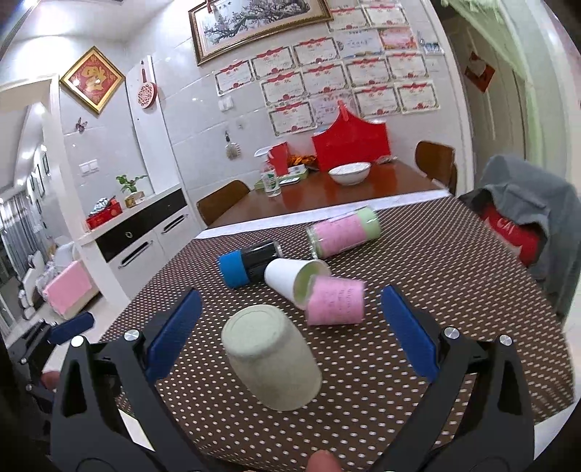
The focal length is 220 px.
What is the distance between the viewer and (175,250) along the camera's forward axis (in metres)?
1.460

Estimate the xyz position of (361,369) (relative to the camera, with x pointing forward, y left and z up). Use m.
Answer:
(0.198, -0.075, -0.157)

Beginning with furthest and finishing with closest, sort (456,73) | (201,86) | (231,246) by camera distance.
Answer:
(201,86) → (456,73) → (231,246)

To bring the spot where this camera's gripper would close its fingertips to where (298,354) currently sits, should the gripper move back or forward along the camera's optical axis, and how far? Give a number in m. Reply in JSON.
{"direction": "forward", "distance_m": 0.036}

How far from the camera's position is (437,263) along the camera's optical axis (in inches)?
12.09

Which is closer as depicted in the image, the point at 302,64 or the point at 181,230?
the point at 302,64

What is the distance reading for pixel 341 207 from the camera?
642mm

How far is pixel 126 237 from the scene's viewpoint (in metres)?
1.065

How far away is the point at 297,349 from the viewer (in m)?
0.166

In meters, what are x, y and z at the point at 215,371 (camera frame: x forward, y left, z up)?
(0.235, 0.101, -0.193)

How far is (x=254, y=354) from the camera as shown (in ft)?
0.473

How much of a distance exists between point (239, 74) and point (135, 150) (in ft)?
3.589

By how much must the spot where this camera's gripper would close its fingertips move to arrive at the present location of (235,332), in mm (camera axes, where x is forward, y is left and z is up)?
(36, 48, -53)

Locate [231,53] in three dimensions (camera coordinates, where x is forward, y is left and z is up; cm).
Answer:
(114.9, 41.1, 115.4)

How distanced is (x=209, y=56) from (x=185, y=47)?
0.277 metres

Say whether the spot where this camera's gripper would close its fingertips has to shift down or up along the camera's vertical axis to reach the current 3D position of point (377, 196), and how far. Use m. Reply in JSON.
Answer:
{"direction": "up", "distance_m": 0.123}

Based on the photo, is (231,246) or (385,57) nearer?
(231,246)

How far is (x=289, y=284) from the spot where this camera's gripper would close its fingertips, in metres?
0.167

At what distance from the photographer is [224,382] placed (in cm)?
21.7

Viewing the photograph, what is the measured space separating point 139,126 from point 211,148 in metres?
0.780

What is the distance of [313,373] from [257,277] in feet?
0.743

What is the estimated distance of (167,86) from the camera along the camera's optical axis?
4.280ft

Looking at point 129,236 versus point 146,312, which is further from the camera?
point 129,236

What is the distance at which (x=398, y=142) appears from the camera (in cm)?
122.6

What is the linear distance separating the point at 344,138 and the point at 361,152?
0.122 meters

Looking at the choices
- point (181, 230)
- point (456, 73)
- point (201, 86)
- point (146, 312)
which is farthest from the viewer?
point (181, 230)

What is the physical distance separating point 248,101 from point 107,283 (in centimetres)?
148.8
